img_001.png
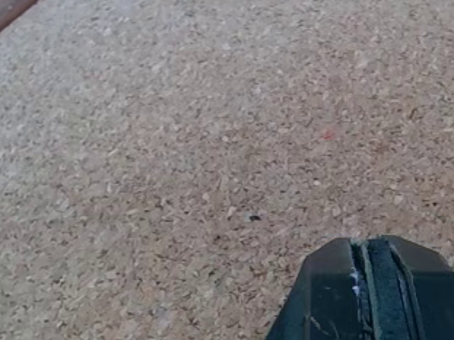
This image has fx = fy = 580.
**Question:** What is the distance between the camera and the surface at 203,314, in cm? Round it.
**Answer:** About 11 cm.

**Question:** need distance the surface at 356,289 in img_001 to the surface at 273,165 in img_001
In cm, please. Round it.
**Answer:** It's about 6 cm.

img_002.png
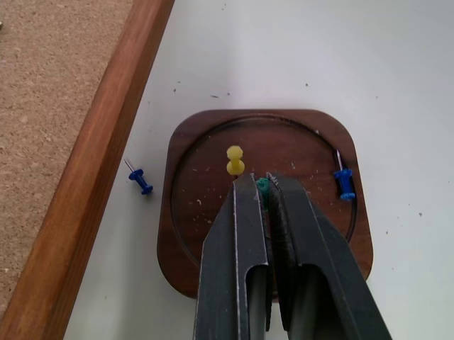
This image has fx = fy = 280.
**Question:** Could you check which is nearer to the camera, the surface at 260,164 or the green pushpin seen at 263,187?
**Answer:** the green pushpin seen at 263,187

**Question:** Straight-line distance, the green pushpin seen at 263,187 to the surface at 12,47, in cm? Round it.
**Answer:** About 18 cm, straight-line.

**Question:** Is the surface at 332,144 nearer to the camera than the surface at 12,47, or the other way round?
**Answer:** That would be the surface at 332,144.

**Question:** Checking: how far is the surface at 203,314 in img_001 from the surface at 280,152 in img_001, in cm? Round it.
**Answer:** approx 5 cm

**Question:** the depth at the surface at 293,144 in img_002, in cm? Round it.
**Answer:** Estimated at 14 cm.

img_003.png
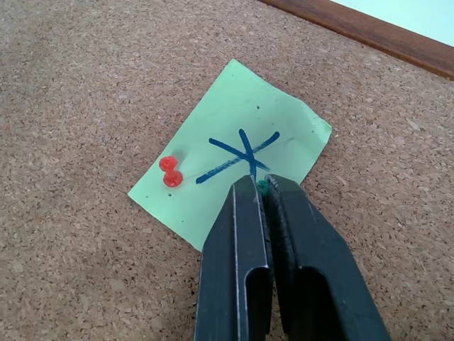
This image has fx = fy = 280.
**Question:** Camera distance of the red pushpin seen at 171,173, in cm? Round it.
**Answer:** Somewhere near 11 cm.

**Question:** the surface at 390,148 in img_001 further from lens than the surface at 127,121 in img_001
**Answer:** No.

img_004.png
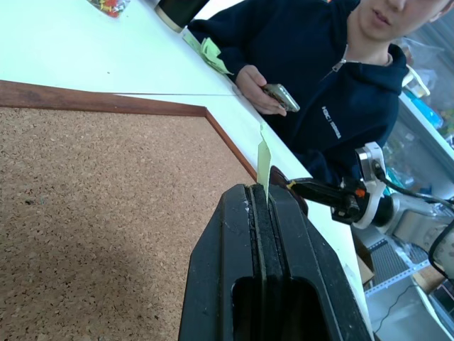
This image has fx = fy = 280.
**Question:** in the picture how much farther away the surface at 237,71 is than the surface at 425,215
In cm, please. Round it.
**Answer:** 31 cm.

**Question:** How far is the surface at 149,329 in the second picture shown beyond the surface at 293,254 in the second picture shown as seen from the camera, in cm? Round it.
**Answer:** Roughly 5 cm.

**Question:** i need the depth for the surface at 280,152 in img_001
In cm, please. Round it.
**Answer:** Approximately 14 cm.

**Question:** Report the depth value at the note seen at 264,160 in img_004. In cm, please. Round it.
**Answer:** The depth is 10 cm.

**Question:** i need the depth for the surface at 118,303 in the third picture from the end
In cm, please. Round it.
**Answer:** That's 12 cm.

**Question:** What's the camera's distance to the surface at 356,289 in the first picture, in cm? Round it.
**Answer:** Estimated at 8 cm.

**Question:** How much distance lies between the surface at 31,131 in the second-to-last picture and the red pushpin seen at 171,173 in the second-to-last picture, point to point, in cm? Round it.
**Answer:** Roughly 7 cm in a straight line.

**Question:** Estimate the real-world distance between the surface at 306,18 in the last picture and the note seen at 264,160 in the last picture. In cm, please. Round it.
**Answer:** I'd say 71 cm.

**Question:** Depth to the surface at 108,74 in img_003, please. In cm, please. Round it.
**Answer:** About 14 cm from the camera.

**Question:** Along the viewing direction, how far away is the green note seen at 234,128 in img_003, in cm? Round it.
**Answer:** 12 cm, roughly.

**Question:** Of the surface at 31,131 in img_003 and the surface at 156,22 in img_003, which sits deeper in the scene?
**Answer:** That's the surface at 156,22 in img_003.

